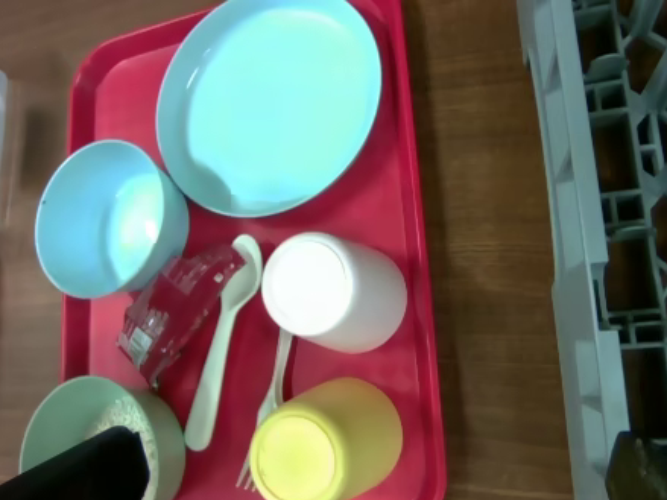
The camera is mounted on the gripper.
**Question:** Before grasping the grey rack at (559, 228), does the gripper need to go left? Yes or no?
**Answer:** no

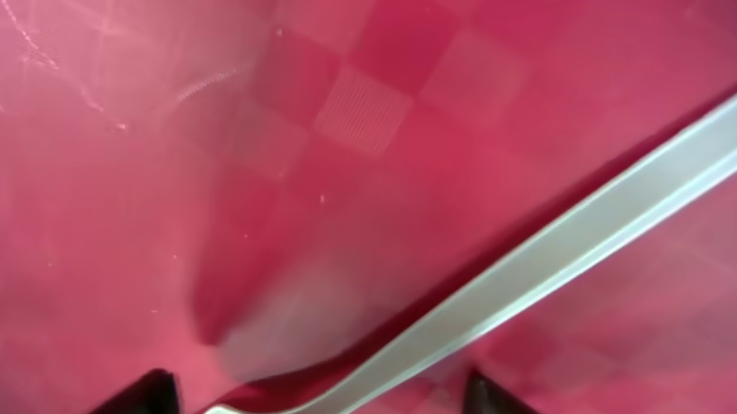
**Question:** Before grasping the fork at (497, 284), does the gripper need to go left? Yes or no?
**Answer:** no

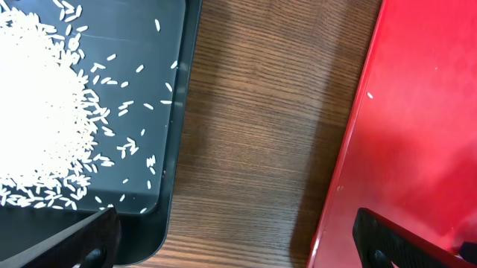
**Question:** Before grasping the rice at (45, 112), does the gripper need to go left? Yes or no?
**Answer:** yes

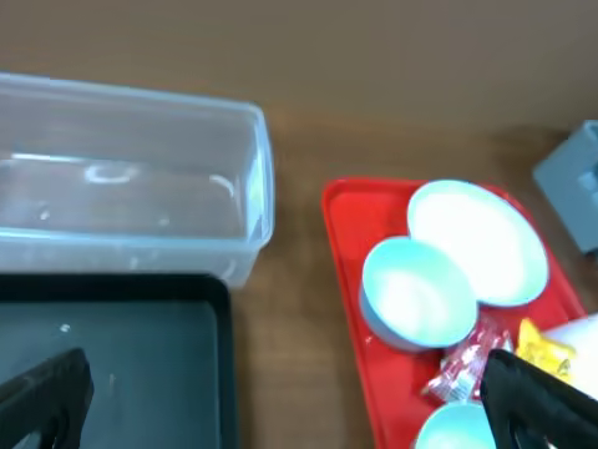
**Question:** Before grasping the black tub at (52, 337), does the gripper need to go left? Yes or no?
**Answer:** yes

